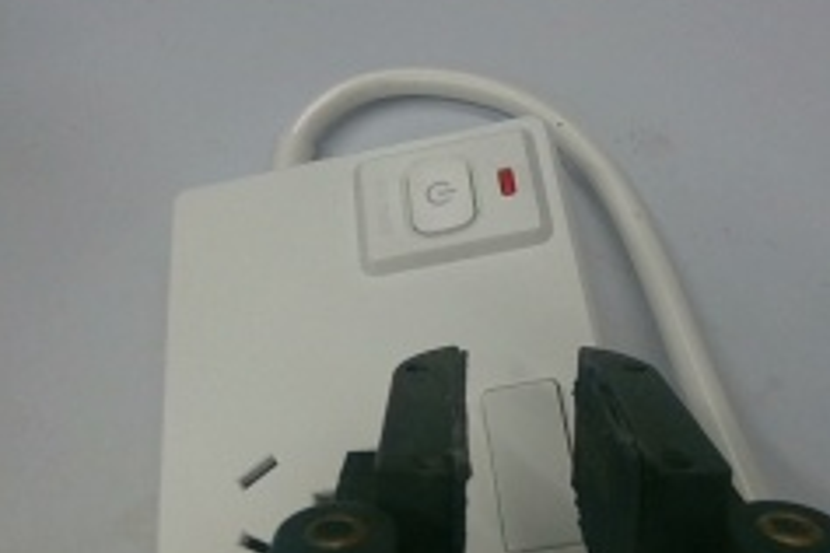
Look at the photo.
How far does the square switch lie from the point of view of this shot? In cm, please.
15.4 centimetres

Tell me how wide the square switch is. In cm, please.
1.2 centimetres

